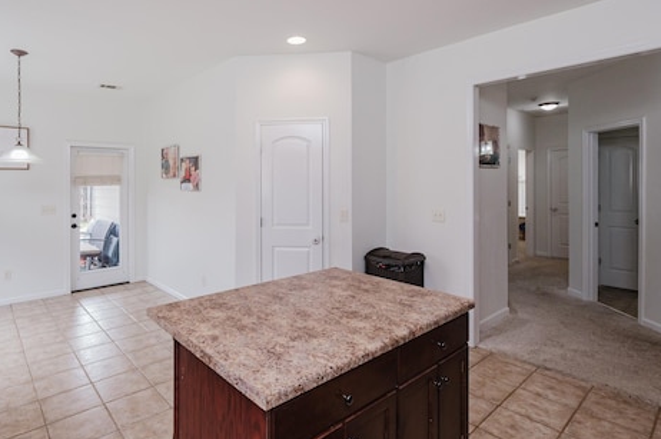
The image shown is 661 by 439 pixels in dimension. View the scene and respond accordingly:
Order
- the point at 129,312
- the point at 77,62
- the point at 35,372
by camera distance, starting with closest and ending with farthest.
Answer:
the point at 35,372
the point at 77,62
the point at 129,312

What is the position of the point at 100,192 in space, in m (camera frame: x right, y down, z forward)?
(-3.38, -0.40, 5.18)

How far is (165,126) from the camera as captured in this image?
491 cm

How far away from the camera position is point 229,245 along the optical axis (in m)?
3.86

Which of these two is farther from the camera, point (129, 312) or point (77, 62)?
point (129, 312)

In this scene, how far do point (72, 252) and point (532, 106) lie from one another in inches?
300

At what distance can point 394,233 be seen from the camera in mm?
4045

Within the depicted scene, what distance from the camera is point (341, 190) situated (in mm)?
3636

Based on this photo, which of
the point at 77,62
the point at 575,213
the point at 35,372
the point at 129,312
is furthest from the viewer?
the point at 575,213

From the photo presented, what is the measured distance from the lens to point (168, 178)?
4873 millimetres

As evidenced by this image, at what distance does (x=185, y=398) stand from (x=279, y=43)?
9.48 feet

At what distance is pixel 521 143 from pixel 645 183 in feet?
11.2

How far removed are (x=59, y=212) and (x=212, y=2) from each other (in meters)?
3.87

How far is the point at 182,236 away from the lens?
465 cm

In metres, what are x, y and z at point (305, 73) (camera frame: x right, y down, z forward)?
(-0.26, -1.41, 3.60)

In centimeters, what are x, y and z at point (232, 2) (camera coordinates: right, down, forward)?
(-68, -149, 246)

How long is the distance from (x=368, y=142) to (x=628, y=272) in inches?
169

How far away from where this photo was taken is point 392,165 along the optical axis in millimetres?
4014

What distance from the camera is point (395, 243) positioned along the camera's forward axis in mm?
4040

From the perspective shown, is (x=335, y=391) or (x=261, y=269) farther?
(x=261, y=269)

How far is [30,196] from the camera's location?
4.43 meters

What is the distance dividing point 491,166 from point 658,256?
1.86 m
